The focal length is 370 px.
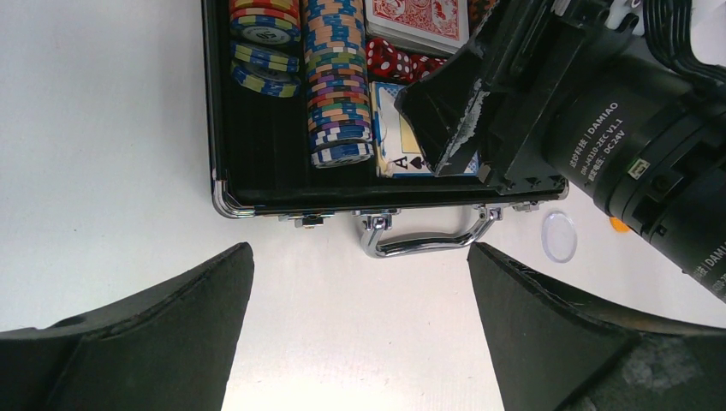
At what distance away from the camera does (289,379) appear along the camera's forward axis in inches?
9.22

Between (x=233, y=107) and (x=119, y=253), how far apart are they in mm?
101

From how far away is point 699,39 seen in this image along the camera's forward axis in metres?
0.578

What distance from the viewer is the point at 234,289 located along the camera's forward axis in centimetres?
12.7

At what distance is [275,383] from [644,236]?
211 mm

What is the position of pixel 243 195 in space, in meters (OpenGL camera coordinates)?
(-0.065, 0.006, -0.196)

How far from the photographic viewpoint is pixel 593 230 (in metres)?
0.404

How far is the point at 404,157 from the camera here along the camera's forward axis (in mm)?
254

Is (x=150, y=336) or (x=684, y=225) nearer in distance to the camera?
(x=150, y=336)

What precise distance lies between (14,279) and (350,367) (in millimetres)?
193

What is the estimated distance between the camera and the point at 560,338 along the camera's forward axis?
0.080m

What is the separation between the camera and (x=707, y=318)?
1.716 feet

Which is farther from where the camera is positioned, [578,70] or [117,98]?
[117,98]

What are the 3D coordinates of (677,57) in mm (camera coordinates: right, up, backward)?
(122, 58, -142)

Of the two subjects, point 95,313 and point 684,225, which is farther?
point 684,225

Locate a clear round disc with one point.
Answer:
(559, 237)

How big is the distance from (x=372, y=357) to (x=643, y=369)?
22.6 cm

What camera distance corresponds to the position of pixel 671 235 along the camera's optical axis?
0.127 metres
